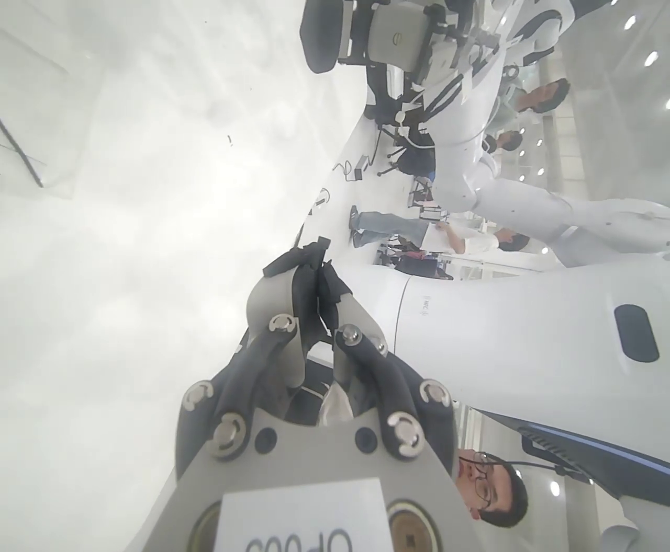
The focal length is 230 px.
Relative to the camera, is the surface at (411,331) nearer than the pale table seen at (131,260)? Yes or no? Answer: No.
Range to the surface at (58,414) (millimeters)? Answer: 198 millimeters.
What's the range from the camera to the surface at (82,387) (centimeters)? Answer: 20.9 centimeters.
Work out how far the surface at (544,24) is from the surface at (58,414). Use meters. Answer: 2.628 meters.
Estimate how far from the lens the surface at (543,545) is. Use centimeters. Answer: 322.7 centimeters.
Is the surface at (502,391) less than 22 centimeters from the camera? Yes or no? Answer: No.
